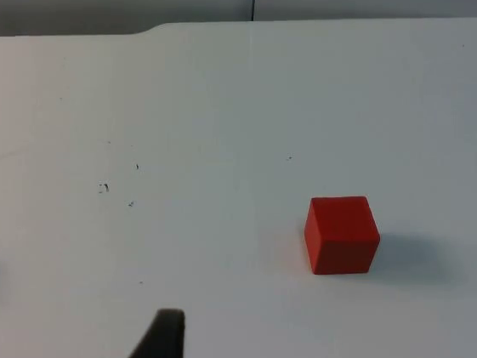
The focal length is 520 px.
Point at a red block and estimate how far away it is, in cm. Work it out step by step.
Position in the image: (340, 231)
Endpoints: (341, 197), (343, 273)
Size in pixels = √((343 − 341)² + (273 − 197)²) = 76 px
Actual size ≈ 6.7 cm
Distance from the camera = focal length × actual size ÷ size in pixels = 520 × 6.7 ÷ 76 = 45.8 cm
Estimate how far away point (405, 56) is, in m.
0.69
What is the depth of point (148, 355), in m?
0.09
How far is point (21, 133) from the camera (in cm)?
59.8
